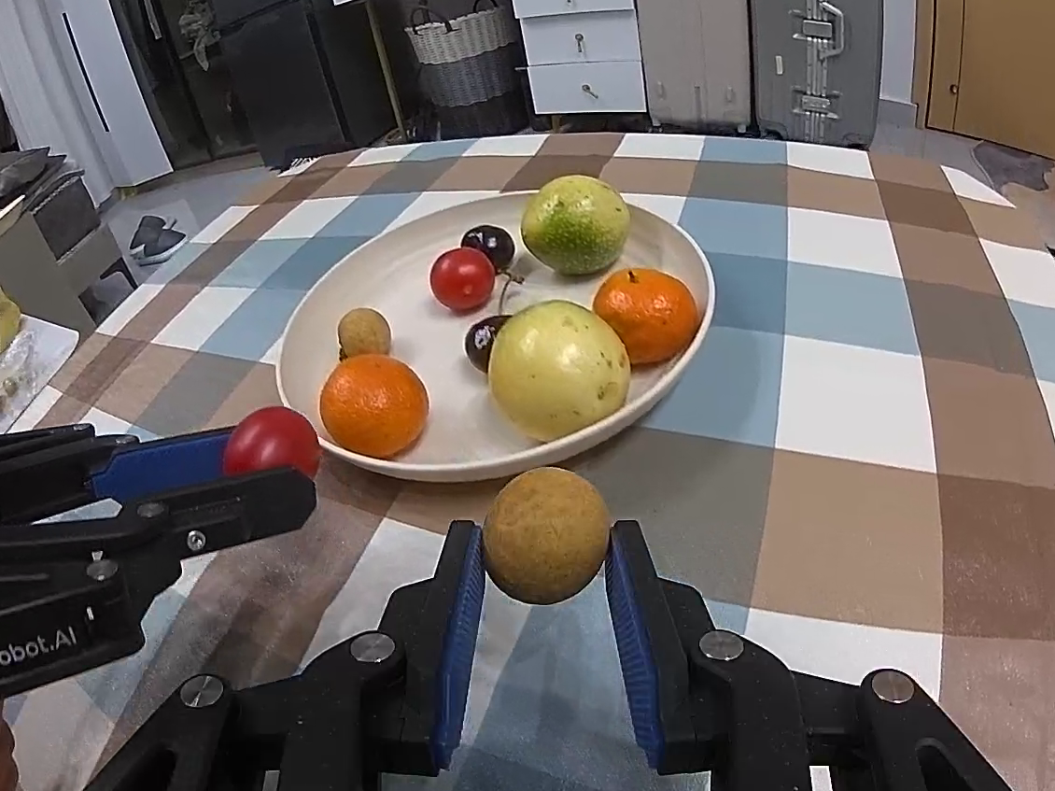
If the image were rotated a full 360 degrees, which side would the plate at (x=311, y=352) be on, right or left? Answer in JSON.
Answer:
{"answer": "left"}
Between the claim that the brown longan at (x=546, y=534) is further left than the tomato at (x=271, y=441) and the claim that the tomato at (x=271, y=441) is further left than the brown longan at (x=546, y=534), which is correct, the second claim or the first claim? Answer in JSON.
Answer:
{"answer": "the second claim"}
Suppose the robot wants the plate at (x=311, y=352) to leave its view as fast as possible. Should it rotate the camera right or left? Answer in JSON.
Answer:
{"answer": "right"}
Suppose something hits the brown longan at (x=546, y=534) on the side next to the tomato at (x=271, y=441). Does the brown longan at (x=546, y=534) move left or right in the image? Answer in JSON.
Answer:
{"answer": "right"}
